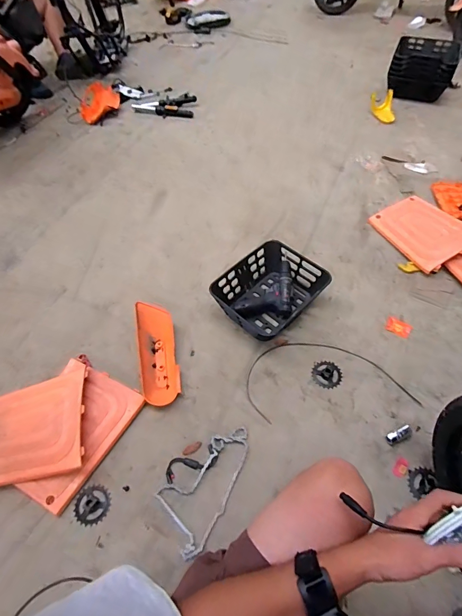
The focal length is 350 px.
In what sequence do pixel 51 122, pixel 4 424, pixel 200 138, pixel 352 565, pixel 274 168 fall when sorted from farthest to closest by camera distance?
pixel 51 122, pixel 200 138, pixel 274 168, pixel 4 424, pixel 352 565

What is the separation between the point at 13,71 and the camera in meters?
1.74

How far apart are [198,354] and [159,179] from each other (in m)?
0.92

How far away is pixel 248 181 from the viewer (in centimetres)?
157.6

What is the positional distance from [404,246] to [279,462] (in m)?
0.90

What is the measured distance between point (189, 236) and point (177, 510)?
0.95m

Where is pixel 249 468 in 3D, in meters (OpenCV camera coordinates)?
(0.046, 0.405, 0.897)

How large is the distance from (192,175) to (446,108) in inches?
56.89

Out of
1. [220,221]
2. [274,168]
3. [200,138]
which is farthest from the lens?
[200,138]

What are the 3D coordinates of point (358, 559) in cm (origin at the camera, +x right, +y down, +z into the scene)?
(14.2, 28.1, 39.7)

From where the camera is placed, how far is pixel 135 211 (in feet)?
4.96

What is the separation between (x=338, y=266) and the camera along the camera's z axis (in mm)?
1286

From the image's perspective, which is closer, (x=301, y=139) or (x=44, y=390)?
(x=44, y=390)

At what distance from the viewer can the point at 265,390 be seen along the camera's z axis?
102.0 centimetres

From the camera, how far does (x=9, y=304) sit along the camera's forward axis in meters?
1.21

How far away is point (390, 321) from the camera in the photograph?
1150mm

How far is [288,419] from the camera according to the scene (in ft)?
3.15

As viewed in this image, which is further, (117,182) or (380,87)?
(380,87)

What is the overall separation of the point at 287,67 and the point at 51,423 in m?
2.40

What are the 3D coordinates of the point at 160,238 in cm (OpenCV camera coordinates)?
(-28.0, -27.8, 141.6)

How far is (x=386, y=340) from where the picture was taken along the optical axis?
1.11 m

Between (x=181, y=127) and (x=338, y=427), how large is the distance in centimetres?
169.1

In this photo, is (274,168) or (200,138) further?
(200,138)
